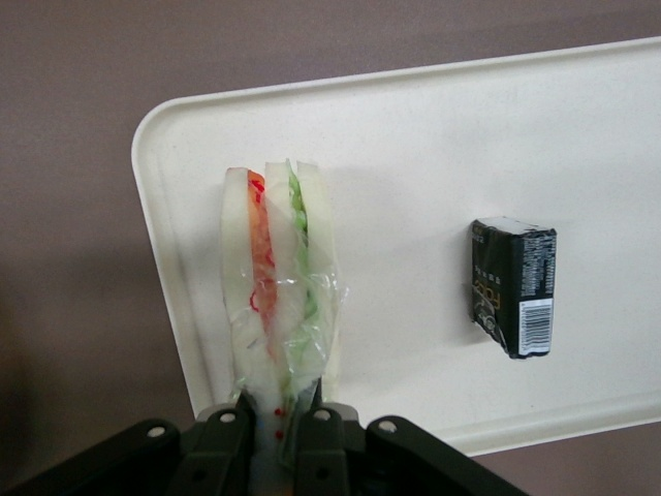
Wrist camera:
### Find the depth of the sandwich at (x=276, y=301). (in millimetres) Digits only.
139

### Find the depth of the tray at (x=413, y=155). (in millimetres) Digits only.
251

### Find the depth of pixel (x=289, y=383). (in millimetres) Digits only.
129

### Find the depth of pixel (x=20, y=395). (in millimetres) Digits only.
266

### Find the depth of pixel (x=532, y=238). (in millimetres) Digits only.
209

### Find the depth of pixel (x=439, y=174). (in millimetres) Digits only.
255

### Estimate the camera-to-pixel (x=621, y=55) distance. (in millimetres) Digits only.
248

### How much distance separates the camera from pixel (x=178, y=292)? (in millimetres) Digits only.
253

